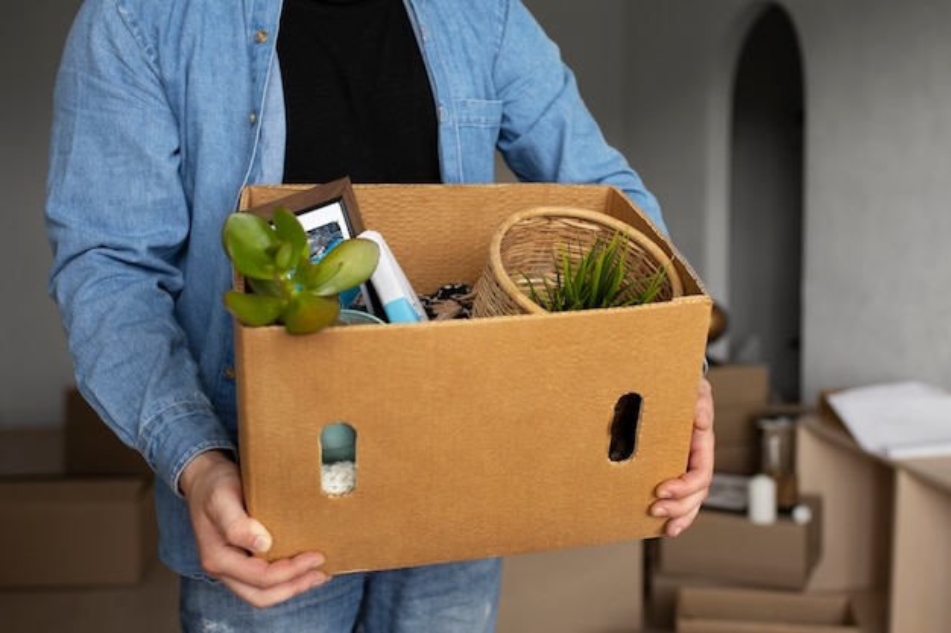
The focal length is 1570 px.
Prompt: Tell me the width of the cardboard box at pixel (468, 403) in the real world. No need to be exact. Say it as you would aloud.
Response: Forty centimetres

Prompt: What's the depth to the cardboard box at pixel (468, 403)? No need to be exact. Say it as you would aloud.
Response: One hundred thirty-four centimetres

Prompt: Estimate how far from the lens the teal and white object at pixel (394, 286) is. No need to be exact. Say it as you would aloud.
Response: One hundred forty-three centimetres

